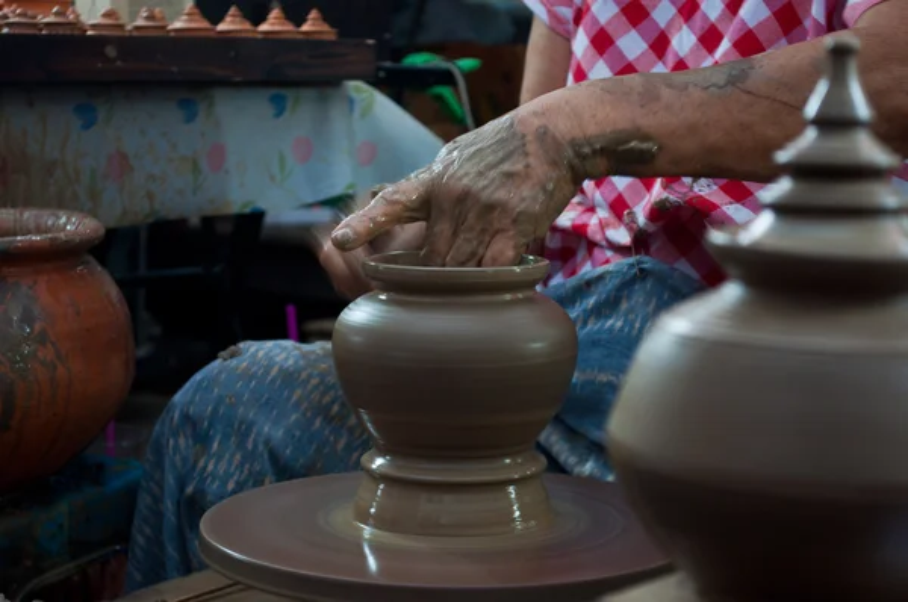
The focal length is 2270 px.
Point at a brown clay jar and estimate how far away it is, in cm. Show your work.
Pixel: (454, 395)
Edges: (454, 271), (454, 534)
Size in the image = 534 − 271 = 263 px
Physical size ≈ 19.5 cm
Depth = focal length × physical size ÷ size in the image = 2270 × 19.5 ÷ 263 = 168.3 cm
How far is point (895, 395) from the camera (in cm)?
123.9
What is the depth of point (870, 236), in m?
1.25
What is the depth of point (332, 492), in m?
1.80
